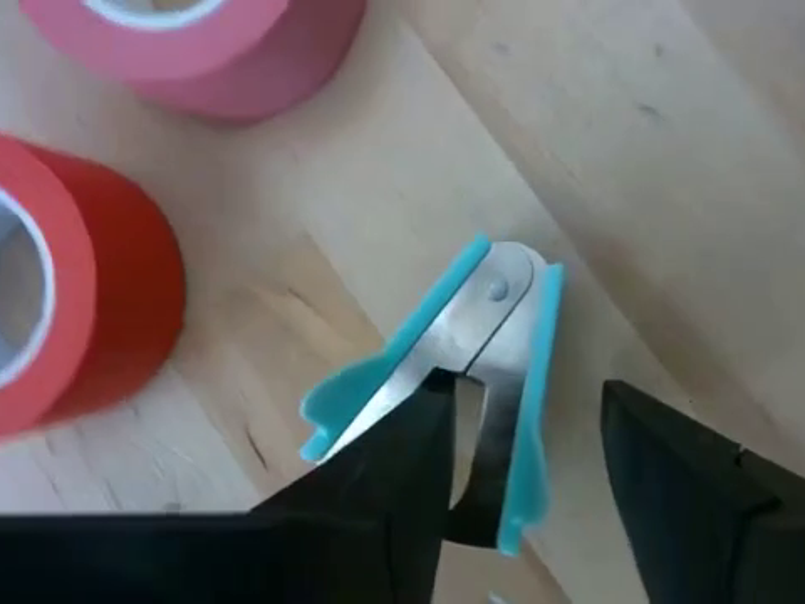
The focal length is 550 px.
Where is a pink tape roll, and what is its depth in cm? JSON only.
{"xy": [227, 59], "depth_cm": 9.7}
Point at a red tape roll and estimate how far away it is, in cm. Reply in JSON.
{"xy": [14, 185], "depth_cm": 10.1}
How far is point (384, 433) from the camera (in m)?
0.079
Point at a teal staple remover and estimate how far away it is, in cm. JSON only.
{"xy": [477, 334], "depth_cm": 9.9}
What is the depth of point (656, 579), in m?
0.081
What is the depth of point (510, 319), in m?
0.099
